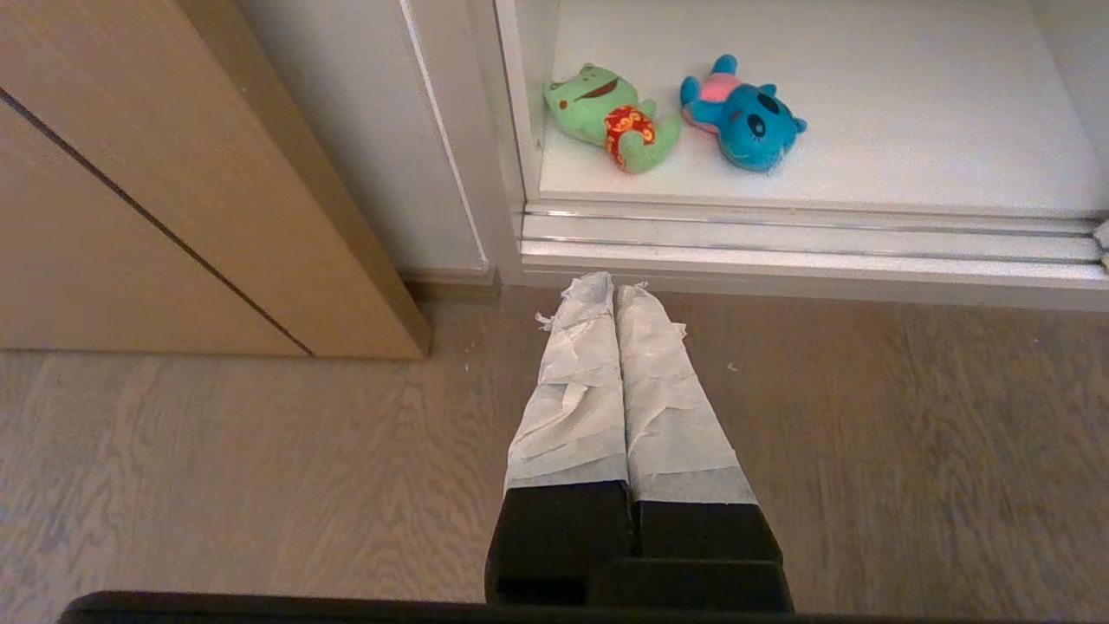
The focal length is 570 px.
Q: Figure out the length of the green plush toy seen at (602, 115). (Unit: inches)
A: Roughly 7.0 inches at its longest.
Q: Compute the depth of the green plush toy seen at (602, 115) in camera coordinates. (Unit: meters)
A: About 0.753 meters.
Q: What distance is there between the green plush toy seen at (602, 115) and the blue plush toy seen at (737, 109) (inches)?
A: Roughly 6.9 inches in a straight line.
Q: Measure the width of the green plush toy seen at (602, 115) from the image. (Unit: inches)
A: Around 3.9 inches, I'd say.
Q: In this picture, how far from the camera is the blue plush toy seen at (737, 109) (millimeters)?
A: I'd say 728 millimeters.
